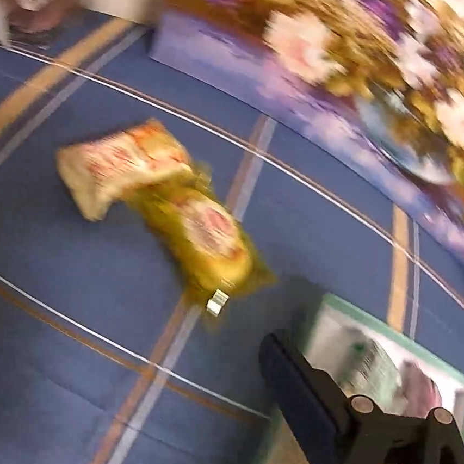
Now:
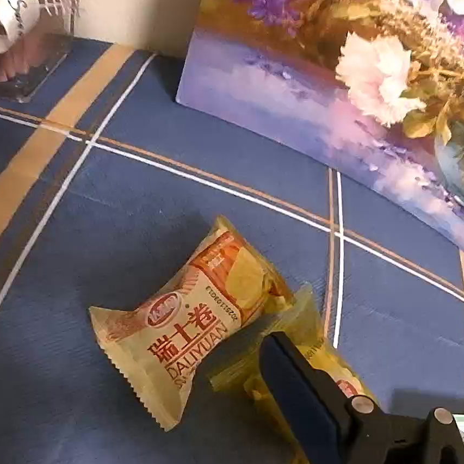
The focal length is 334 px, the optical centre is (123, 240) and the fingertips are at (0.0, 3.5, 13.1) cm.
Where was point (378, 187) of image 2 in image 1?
[309, 135]
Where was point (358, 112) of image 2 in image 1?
[284, 71]
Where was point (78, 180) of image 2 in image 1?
[73, 97]
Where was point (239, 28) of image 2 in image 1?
[196, 7]
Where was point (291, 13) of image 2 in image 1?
out of view
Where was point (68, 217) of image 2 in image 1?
[62, 114]
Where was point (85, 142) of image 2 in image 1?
[83, 76]
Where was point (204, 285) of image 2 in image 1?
[128, 141]
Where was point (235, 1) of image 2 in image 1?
out of view
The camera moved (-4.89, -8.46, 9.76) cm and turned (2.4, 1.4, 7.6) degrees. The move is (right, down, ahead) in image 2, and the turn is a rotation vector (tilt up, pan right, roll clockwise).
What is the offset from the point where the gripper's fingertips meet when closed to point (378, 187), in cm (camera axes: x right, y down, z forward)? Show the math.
Match in image 1: (309, 135)
Lens distortion: too large to triangulate
Depth by eye ≈ 23.7 cm
Right of the camera ≈ 23.3 cm
Down from the camera ≈ -4.9 cm
Offset = (right, down, depth) − fingertips = (23.3, -4.9, 23.7) − (0.0, 3.5, 13.1) = (23.3, -8.4, 10.6) cm
If I closed now, would that point be between the fingertips? no
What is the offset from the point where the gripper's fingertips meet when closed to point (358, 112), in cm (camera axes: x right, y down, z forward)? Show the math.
Match in image 1: (284, 71)
Lens distortion: too large to triangulate
Depth by eye ≈ 20.5 cm
Right of the camera ≈ 18.8 cm
Down from the camera ≈ -10.2 cm
Offset = (right, down, depth) − fingertips = (18.8, -10.2, 20.5) − (0.0, 3.5, 13.1) = (18.8, -13.7, 7.4) cm
If I closed now, would that point be between the fingertips? no
